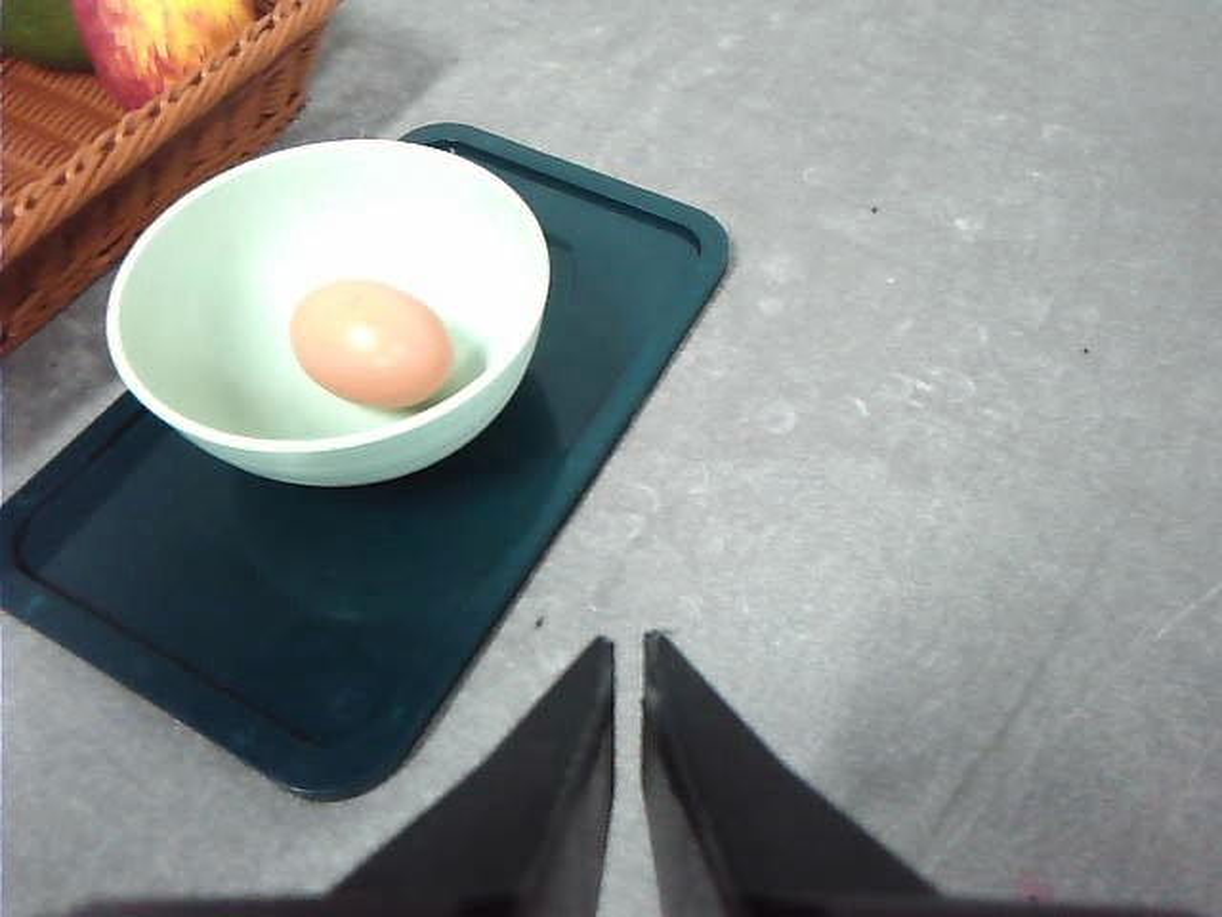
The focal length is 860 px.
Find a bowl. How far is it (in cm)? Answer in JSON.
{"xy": [231, 409], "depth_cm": 27.6}
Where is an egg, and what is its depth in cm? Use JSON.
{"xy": [373, 342], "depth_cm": 27.4}
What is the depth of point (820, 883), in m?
0.068
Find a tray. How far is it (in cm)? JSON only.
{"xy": [480, 575], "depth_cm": 27.9}
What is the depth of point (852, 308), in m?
0.352
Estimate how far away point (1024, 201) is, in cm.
39.0
